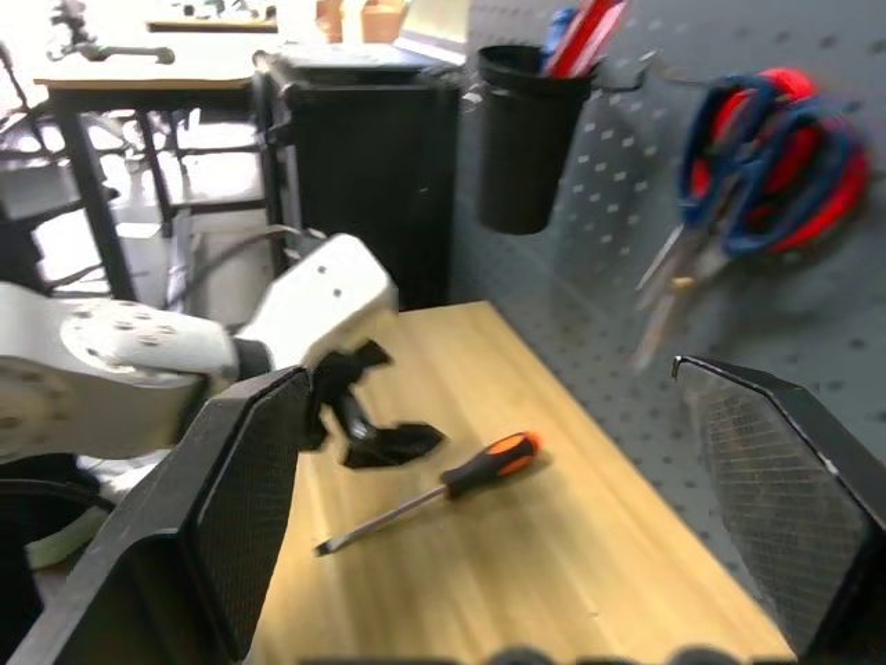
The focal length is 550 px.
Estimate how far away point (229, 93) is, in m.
1.095
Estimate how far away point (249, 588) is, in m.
0.075
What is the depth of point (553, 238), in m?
0.489
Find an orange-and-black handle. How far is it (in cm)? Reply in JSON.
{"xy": [512, 453], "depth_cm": 40.0}
